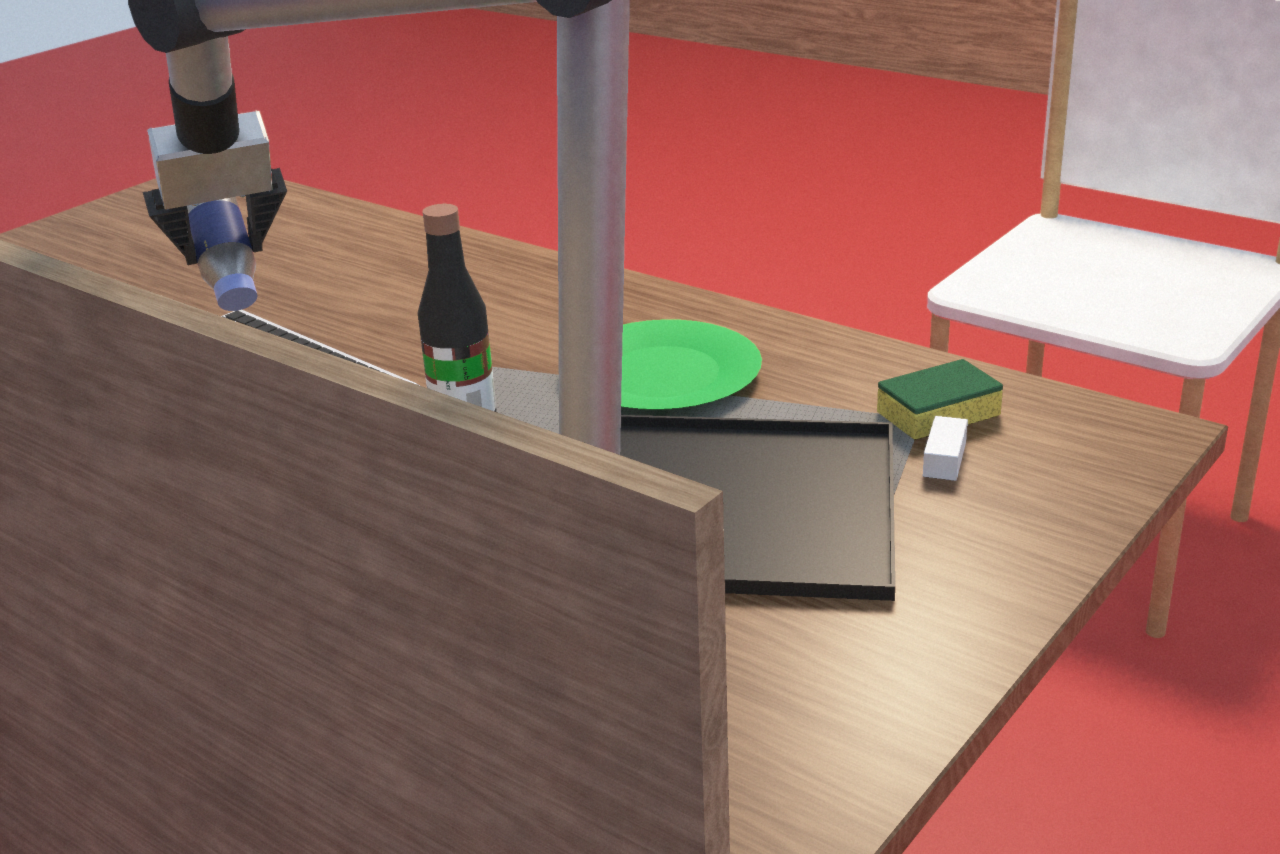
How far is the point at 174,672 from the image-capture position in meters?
0.961

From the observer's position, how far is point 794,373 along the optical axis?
1.471 m

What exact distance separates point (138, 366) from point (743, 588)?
0.506 m

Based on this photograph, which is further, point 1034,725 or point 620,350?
point 1034,725

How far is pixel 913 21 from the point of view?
4743 mm

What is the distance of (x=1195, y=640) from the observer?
219.7 cm

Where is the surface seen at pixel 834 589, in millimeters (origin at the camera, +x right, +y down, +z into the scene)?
(149, 124, 1134)

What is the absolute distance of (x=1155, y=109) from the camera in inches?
89.72

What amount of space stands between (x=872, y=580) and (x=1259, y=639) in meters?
1.290

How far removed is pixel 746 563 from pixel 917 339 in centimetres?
202.4

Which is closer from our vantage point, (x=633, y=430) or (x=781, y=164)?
(x=633, y=430)

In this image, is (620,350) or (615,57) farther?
(620,350)

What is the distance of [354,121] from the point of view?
15.220 feet

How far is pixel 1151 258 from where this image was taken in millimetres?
2289

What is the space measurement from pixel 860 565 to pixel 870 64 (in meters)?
3.998

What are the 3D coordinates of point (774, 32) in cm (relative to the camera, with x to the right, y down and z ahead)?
(46.0, -135.0, 507.8)

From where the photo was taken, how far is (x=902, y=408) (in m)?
1.346
